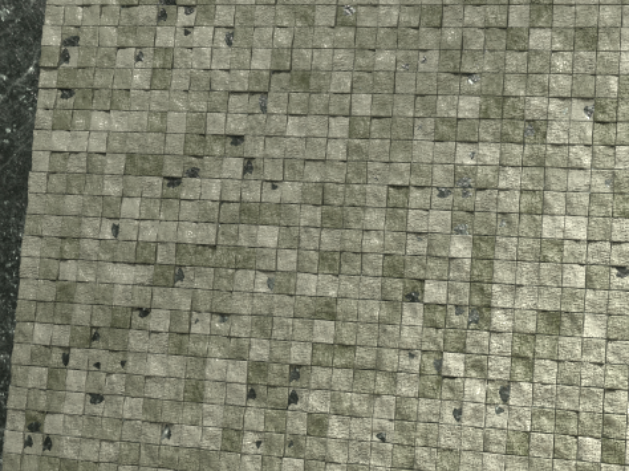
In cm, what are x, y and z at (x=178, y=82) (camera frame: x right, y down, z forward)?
(-13, -14, 114)

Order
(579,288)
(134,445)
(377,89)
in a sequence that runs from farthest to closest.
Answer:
(134,445), (377,89), (579,288)

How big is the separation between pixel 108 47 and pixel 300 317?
330 mm

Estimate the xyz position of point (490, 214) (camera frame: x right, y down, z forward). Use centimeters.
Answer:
(15, -2, 100)

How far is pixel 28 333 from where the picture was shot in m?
1.19

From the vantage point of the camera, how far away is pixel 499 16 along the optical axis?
39.5 inches

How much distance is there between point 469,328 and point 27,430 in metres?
0.45

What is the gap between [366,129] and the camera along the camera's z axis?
105 cm

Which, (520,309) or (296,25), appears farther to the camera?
(296,25)

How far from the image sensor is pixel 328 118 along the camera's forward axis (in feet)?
3.51

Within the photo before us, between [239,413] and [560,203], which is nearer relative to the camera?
[560,203]

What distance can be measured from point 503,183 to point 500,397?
0.18 metres

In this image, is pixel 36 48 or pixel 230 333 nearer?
pixel 230 333

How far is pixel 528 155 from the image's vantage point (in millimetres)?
989

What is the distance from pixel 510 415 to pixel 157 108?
444mm

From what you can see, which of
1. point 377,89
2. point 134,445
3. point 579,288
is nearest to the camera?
point 579,288

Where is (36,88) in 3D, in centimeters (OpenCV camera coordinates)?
(-26, -15, 120)

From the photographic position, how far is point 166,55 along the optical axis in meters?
1.14

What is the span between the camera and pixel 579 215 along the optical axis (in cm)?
97

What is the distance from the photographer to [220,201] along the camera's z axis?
1.11 m

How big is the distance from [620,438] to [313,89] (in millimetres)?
414

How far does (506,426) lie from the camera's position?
38.8 inches

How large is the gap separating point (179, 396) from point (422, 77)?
366 mm
